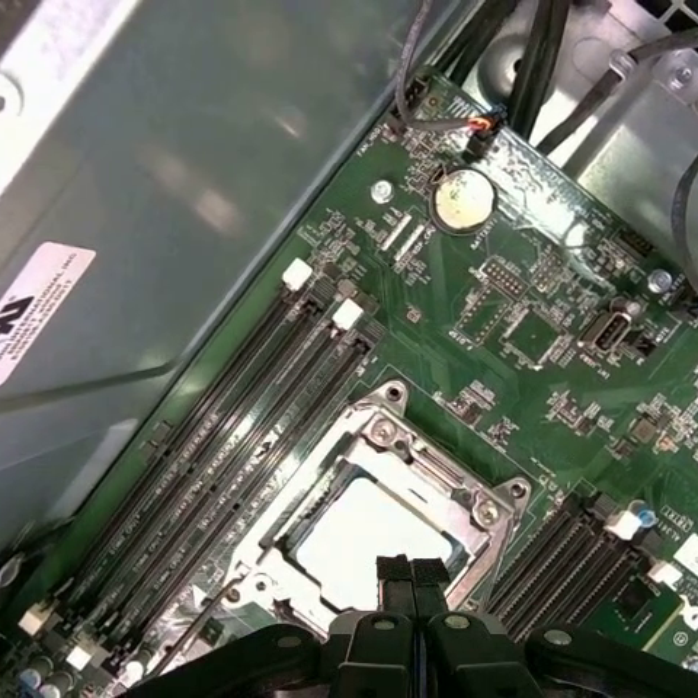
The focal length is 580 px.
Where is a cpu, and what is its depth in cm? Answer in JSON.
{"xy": [367, 535], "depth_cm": 19.8}
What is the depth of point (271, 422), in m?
0.202
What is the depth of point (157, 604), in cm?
20.9
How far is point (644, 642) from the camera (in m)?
0.201
